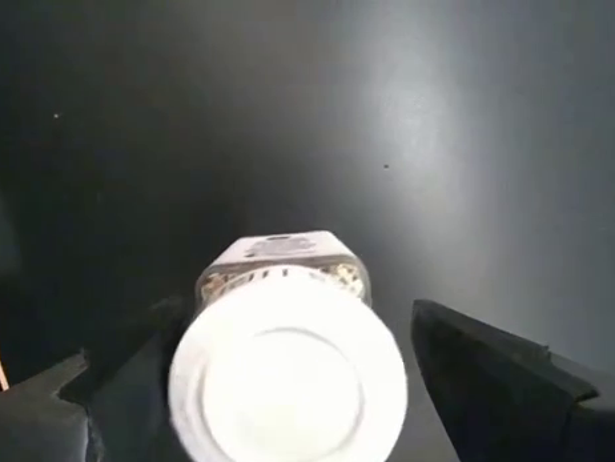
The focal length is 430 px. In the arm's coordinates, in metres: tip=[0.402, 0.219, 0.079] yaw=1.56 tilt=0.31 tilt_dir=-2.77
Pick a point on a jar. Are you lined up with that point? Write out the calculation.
Jar: at (286, 353)
Going straight down, the gripper lands at: (301, 316)
Offset right in the image ≈ -0.002 m
Offset up in the image ≈ 0.002 m
Image right, in the arm's axes = (cos(yaw), sin(yaw)) = (cos(1.56), sin(1.56)) = (0.011, 1.000)
Image up, in the arm's axes = (-sin(yaw), cos(yaw)) = (-1.000, 0.011)
Move = offset right × image right + offset up × image up = -0.002 × (0.011, 1.000) + 0.002 × (-1.000, 0.011) = (-0.002, -0.002) m
Target = tip + move = (0.402, 0.219) + (-0.002, -0.002) = (0.400, 0.217) m
Distance to move = √((-0.002)² + (-0.002)²) = 0.003 m
Lined up (within 0.02 m)? 0.003 < 0.02, so yes
